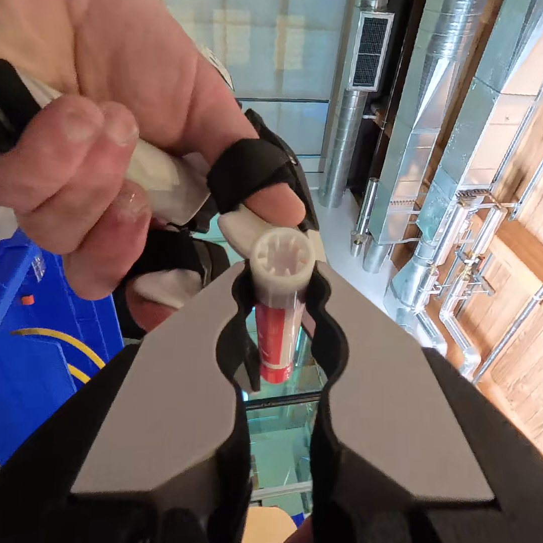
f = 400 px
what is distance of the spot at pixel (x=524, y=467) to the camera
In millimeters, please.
Roughly 64 mm from the viewpoint.

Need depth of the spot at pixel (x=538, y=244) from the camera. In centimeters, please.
295 cm, roughly.

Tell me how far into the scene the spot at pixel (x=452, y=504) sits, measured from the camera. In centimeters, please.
6 cm.

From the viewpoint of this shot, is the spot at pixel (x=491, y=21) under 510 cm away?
Yes

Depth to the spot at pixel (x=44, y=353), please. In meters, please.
That's 0.34 m.

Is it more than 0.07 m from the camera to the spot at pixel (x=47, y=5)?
Yes

